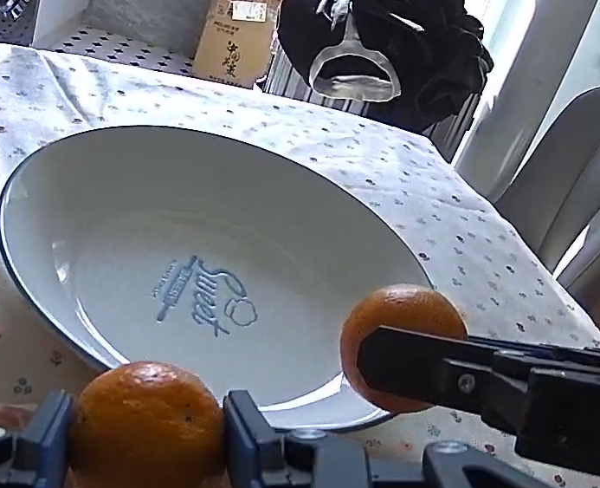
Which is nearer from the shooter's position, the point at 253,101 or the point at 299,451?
the point at 299,451

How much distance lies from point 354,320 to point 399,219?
25.6 centimetres

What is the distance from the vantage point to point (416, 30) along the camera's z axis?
118.0 cm

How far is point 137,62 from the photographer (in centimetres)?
247.9

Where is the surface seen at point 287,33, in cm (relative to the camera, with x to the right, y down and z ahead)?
(-1.4, -42.0, 124.9)

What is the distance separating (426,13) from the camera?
1210mm

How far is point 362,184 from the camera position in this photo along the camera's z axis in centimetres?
47.8

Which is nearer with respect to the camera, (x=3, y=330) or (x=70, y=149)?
(x=3, y=330)

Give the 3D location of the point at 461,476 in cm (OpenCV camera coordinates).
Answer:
(2.5, 3.3, 8.8)

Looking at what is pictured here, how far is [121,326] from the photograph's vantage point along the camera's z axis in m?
0.262

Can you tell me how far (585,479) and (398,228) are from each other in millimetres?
211

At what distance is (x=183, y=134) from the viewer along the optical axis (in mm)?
353

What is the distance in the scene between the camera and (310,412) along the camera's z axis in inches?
9.89

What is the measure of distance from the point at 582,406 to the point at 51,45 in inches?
99.53

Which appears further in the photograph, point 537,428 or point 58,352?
point 58,352

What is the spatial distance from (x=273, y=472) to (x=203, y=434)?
2.6 cm

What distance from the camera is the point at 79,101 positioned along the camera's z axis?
1.405 feet

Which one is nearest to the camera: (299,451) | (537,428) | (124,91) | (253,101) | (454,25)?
(299,451)

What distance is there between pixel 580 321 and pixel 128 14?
2.637m

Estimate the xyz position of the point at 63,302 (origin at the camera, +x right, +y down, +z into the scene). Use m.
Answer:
(-0.094, 0.023, 0.245)

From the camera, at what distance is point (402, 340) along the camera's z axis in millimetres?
183

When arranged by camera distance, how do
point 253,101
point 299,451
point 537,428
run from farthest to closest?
point 253,101 → point 537,428 → point 299,451

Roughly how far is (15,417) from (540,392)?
0.516 ft
